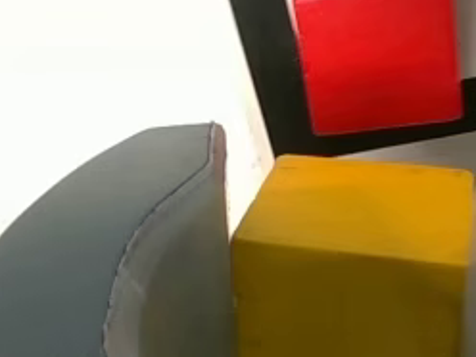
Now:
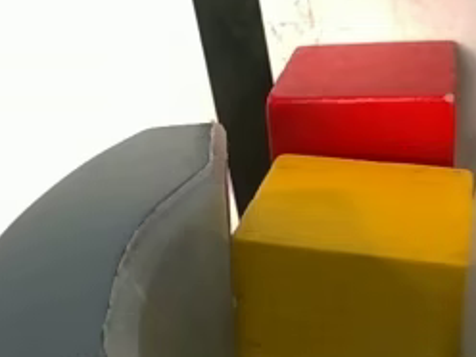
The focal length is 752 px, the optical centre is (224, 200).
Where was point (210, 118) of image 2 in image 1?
[234, 45]
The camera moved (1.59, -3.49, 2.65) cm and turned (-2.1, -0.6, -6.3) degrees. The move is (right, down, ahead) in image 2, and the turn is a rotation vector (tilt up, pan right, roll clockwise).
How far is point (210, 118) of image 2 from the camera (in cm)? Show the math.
Same point in image 1: (234, 45)
Lens distortion: small
With the camera's turn undone = (234, 45) rotated by (2.1, 0.6, 6.3) degrees = (261, 19)
Parallax in y = 19 - 118 = -99 px
Pixels from centre = 19 - 200 = -181 px
Depth = (focal length * move down - pixels from centre * move ahead) / parallax = (752 * (-3.49) - (-181) * 2.65) / (-99) = (-2624.48 - (-479.65)) / (-99) = -2144.83 / (-99) = 21.7 cm
